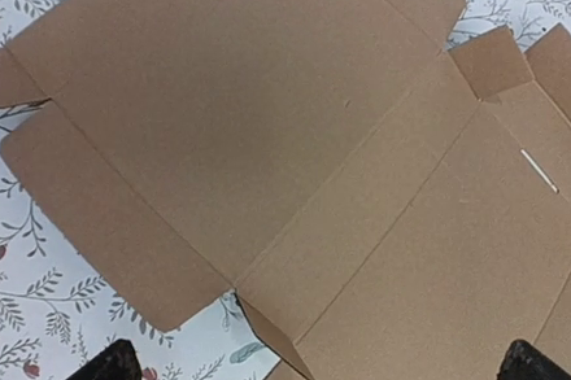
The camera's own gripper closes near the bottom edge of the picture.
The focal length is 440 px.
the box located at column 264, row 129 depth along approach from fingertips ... 0.225 metres
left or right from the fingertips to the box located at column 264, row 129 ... left
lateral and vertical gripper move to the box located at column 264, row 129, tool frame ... left by 0.040 metres, then down by 0.034 metres
